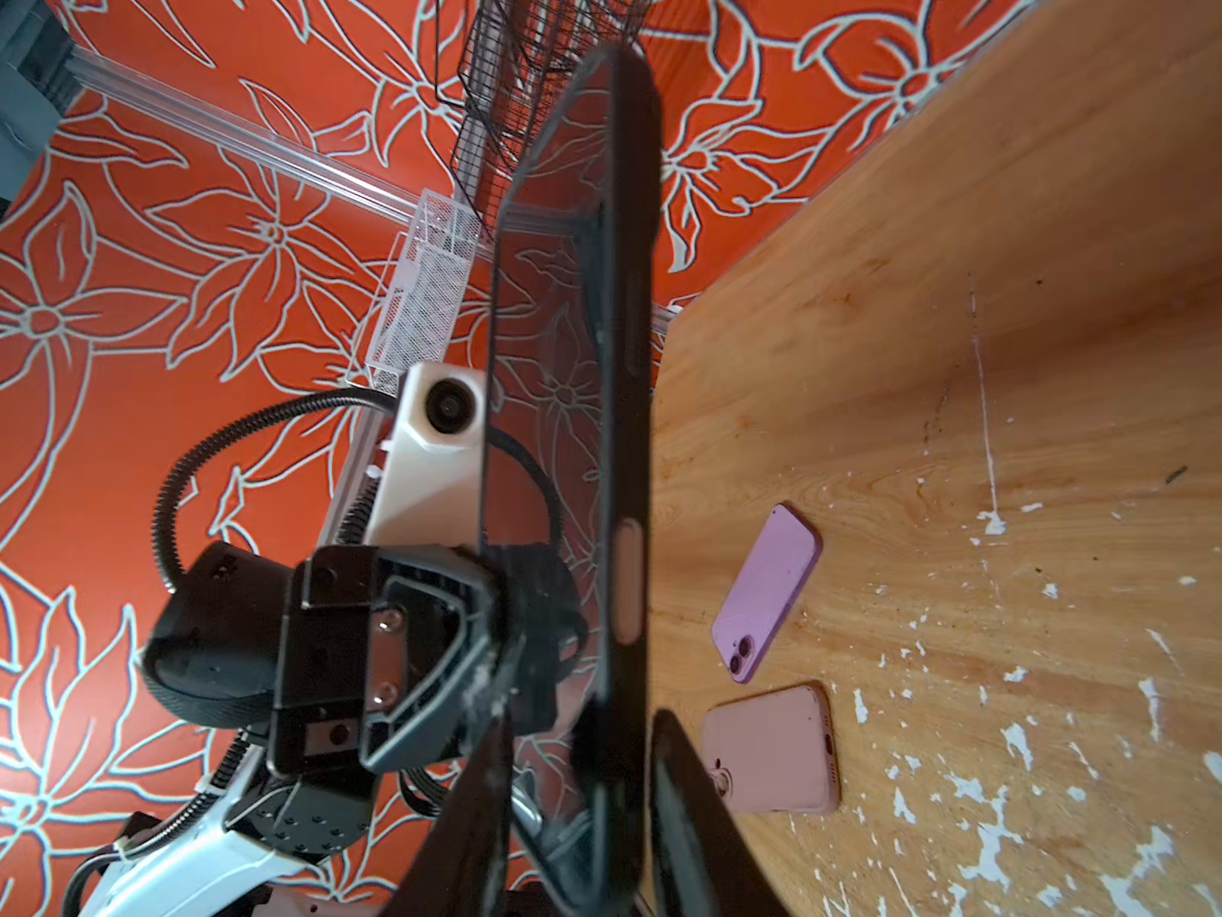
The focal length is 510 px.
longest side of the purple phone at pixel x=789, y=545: 14.6cm
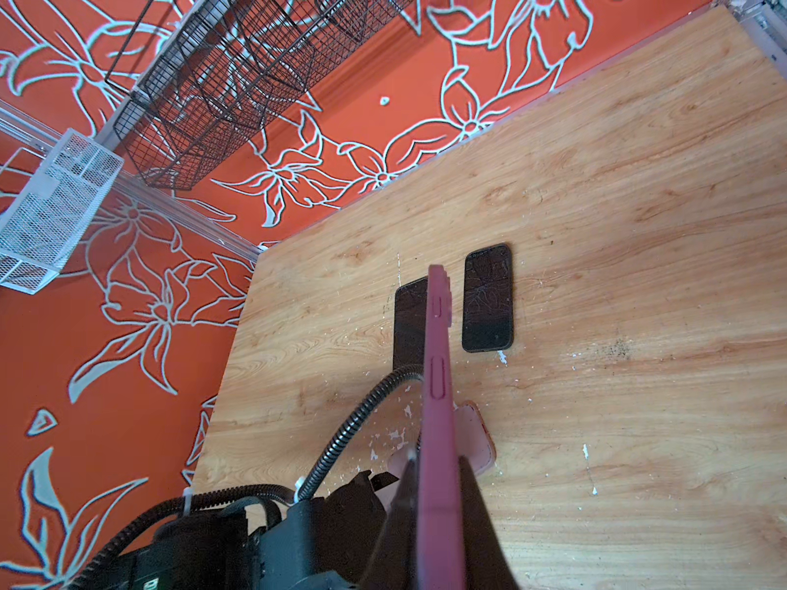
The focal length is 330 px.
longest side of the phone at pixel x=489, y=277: 14.8cm
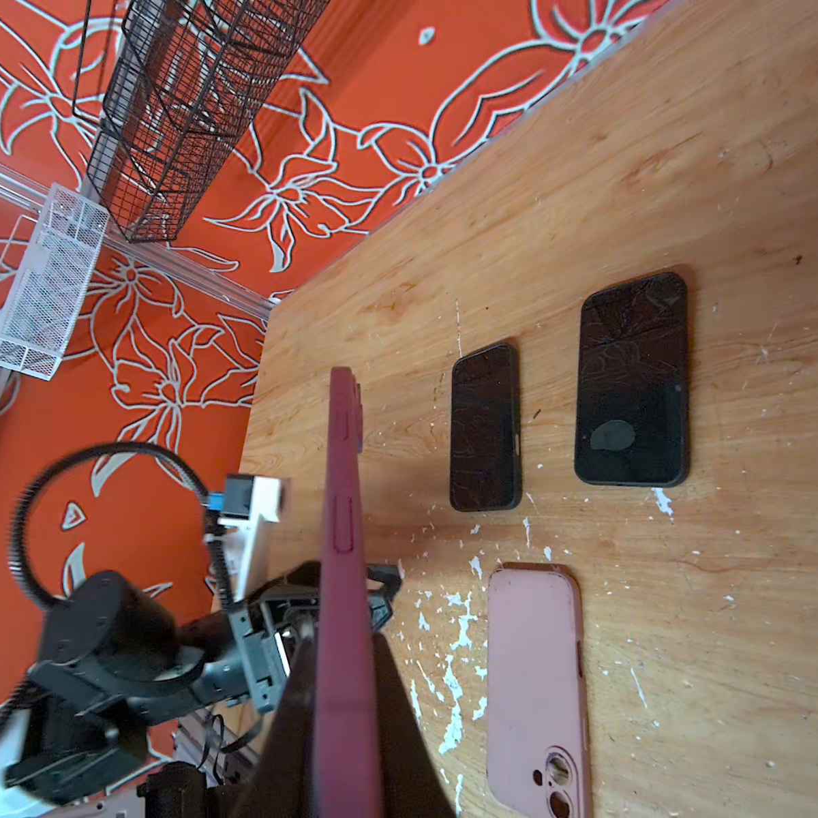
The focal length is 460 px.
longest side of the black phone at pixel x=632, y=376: 14.9cm
